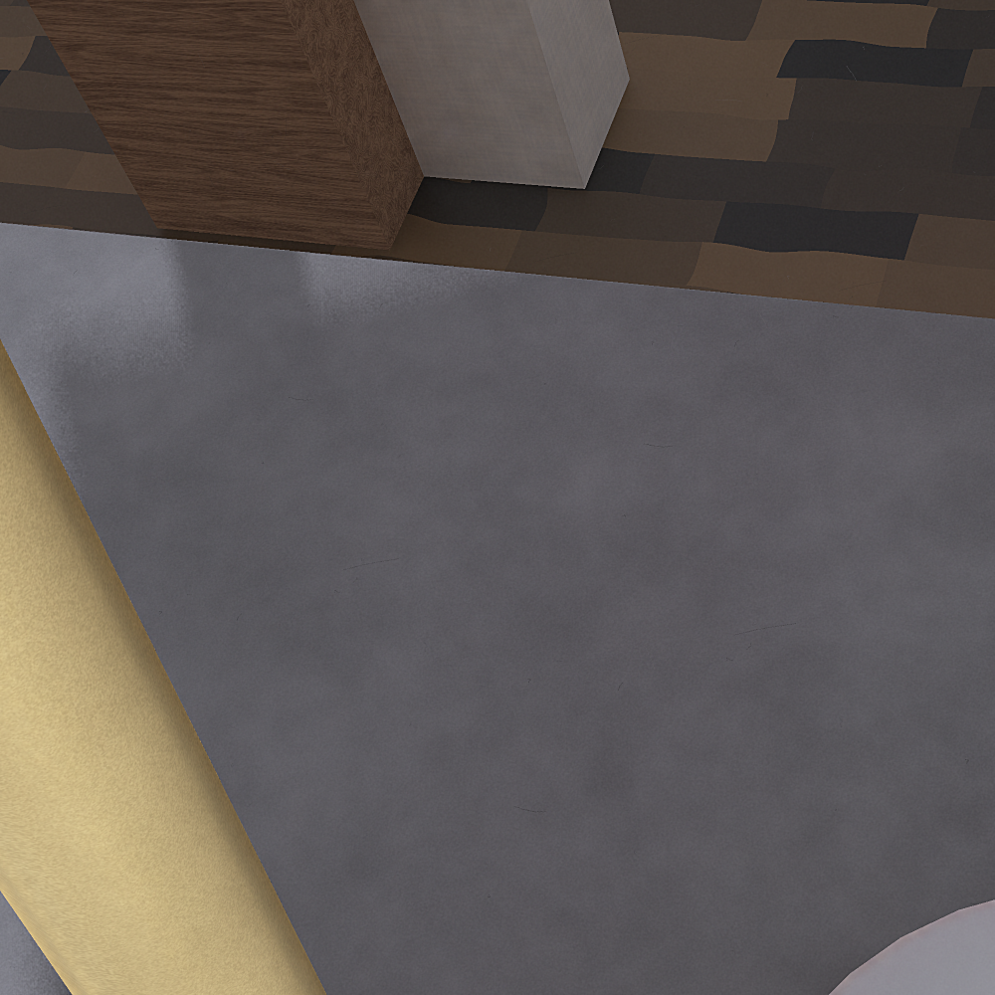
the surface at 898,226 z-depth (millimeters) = 1922
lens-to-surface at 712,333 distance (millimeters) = 750
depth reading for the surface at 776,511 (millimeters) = 695
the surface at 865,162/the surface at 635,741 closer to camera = surface at 635,741
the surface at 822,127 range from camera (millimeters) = 2024
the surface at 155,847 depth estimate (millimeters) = 306
